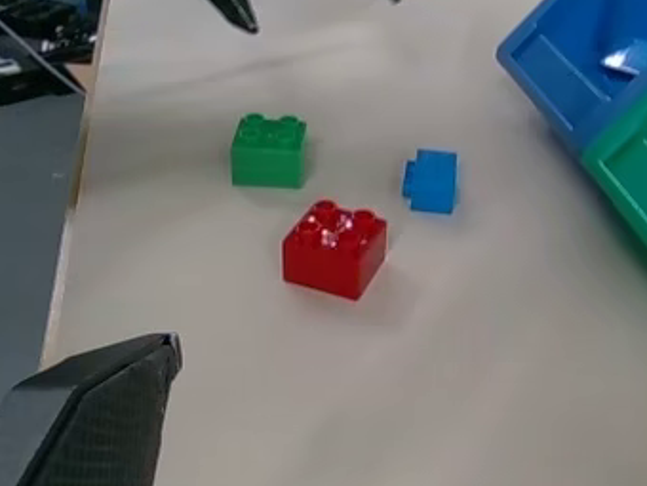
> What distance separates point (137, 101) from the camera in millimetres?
Around 407 mm.
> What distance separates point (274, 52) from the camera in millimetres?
Around 470 mm.
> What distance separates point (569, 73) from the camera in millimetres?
Around 350 mm.
